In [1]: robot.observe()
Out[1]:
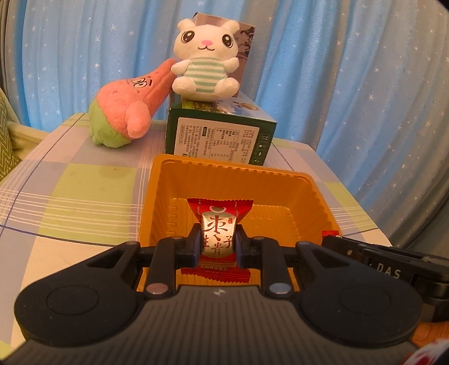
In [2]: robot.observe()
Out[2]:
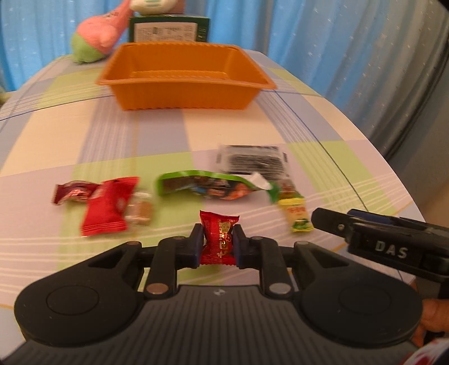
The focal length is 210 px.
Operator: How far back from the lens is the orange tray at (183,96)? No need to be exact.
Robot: Roughly 293 millimetres
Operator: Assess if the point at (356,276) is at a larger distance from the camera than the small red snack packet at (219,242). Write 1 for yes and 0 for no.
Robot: 0
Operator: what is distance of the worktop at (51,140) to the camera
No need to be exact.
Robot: Roughly 232 millimetres
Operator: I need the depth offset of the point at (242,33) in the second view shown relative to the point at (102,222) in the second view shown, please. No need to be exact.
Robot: Roughly 561 millimetres
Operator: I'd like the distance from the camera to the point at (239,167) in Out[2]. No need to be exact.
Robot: Roughly 229 millimetres
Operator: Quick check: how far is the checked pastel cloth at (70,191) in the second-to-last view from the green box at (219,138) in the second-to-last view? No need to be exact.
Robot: Roughly 283 millimetres
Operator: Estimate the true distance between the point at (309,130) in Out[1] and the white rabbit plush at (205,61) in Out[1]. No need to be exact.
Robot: Roughly 487 millimetres
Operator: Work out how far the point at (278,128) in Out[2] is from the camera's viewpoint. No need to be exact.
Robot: Roughly 330 millimetres
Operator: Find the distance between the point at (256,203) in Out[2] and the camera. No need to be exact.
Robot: Roughly 221 millimetres
